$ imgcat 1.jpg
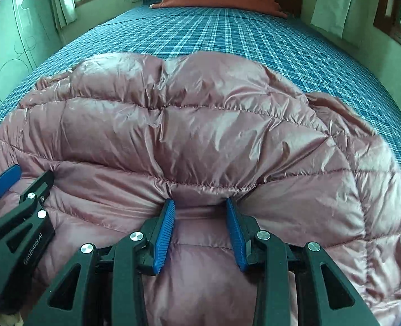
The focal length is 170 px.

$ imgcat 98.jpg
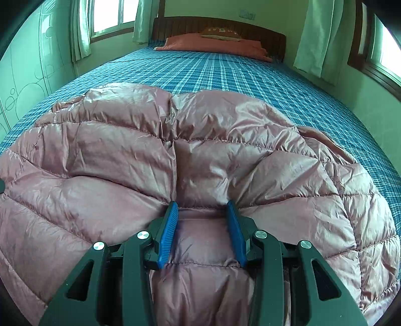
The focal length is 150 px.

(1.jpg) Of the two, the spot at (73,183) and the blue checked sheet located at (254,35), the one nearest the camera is the spot at (73,183).
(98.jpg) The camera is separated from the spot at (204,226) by 11 cm.
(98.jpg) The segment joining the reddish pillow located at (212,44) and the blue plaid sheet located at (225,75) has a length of 97 cm.
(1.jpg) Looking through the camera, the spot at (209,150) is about 12 cm away.
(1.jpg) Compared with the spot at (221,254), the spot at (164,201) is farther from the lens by 2 cm.
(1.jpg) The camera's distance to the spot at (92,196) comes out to 11 cm.
